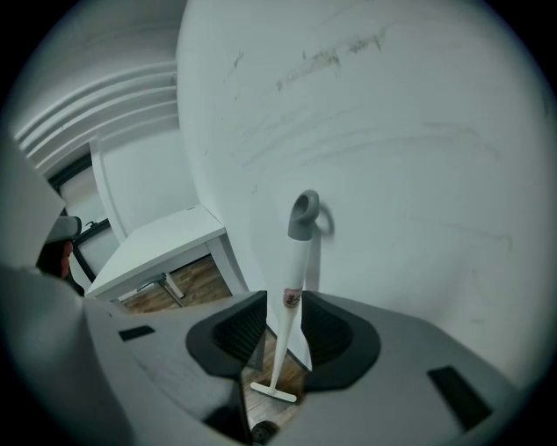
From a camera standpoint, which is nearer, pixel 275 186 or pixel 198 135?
pixel 275 186

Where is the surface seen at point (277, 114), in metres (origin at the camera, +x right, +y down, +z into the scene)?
(-0.002, -0.095, 0.099)

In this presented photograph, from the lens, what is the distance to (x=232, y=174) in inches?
8.91

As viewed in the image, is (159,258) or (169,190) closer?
(159,258)

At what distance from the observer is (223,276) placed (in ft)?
1.71

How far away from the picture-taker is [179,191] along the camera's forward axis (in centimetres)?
131.5

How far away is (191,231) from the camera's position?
1.568 ft

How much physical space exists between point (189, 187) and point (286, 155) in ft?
5.52

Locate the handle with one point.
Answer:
(293, 279)

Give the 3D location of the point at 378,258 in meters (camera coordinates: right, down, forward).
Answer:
(0.068, 0.024, 0.076)

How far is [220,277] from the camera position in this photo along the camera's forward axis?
131.2 cm

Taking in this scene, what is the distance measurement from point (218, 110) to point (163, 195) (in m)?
1.57

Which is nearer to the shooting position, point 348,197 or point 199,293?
point 348,197

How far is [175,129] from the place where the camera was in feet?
3.58

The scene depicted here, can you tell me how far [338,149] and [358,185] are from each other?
25 millimetres

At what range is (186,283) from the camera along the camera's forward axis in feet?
4.17

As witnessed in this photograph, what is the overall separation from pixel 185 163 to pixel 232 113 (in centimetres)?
158.6

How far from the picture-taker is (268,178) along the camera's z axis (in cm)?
14.4
